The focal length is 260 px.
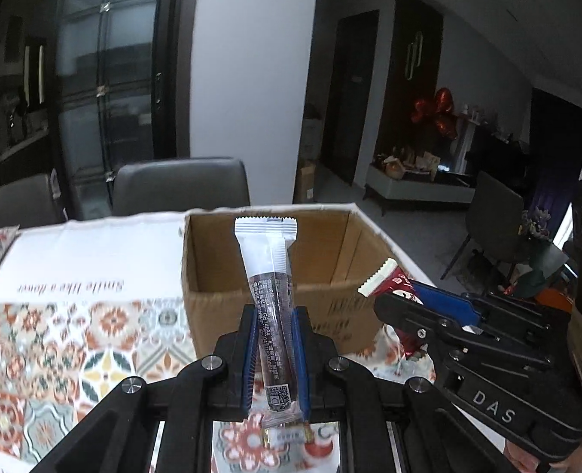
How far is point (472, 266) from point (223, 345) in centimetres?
229.2

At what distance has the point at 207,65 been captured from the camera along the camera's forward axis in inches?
40.61

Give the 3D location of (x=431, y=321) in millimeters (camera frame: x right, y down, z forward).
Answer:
(73, 43, 118)

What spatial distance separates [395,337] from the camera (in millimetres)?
376

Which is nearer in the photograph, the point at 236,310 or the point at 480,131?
the point at 236,310

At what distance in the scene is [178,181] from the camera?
0.64 m

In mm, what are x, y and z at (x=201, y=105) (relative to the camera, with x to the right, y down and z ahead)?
(-430, -652, 1137)

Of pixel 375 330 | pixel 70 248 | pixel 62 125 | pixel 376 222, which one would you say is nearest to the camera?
pixel 375 330

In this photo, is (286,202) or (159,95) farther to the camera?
(286,202)

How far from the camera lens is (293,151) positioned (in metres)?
1.44

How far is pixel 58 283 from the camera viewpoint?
355mm

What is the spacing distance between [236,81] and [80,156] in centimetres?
98.0

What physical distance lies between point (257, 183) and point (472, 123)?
2860 millimetres

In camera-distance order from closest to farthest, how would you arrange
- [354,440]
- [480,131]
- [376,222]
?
[354,440]
[376,222]
[480,131]

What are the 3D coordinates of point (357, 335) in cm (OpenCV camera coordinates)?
(8.5, 12.4, 30.9)

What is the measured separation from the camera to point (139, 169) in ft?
1.97

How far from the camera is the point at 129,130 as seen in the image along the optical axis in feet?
3.80

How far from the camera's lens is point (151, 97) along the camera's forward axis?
1.09m

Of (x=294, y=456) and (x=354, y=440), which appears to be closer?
(x=354, y=440)

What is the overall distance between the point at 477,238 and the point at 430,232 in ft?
3.22

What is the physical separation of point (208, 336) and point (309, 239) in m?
0.21

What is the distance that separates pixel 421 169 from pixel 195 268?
8.461 feet

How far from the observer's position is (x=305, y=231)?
0.38 meters
